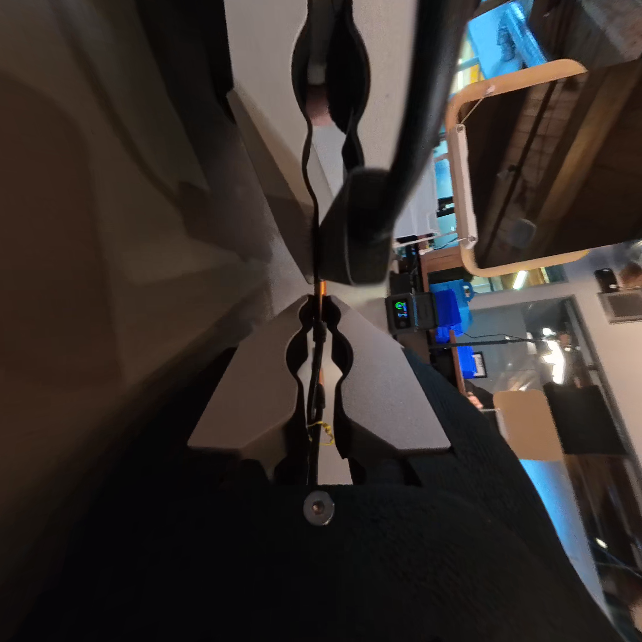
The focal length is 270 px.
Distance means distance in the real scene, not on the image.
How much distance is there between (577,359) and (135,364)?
4.522 meters

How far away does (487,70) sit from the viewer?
16.191ft

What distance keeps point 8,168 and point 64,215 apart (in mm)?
12

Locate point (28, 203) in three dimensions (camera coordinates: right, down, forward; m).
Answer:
(-0.071, -0.028, 0.065)

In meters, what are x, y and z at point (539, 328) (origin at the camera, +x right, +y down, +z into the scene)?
(2.891, 0.095, 3.569)

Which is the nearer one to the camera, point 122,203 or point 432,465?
point 432,465

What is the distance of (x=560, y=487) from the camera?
2.879 m

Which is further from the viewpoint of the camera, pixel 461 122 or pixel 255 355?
pixel 461 122

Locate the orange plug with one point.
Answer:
(321, 288)

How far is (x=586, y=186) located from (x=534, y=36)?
21.376ft

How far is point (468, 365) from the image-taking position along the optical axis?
185.7cm

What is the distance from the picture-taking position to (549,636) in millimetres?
37

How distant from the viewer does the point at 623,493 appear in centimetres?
268.7

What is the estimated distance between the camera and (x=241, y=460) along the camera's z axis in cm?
6.3

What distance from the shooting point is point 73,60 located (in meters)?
0.079

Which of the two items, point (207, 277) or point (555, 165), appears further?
point (555, 165)

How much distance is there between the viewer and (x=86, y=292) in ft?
0.243

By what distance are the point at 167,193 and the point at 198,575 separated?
11.3cm
